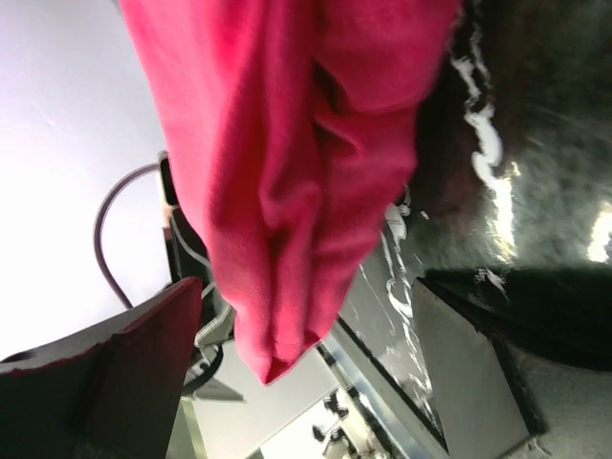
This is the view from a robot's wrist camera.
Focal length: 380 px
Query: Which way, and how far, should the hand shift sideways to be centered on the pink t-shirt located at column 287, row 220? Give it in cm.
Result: 0.4 cm left to line up with the pink t-shirt located at column 287, row 220.
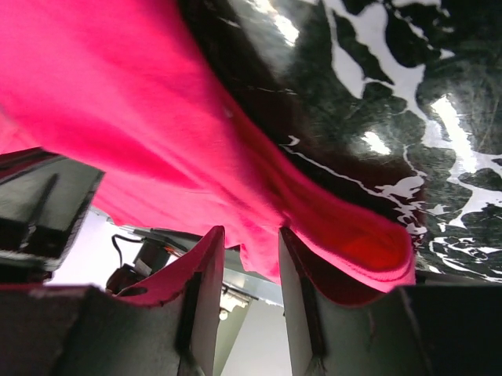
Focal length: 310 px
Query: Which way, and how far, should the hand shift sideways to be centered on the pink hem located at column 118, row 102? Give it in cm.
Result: 4.8 cm left to line up with the pink hem located at column 118, row 102.
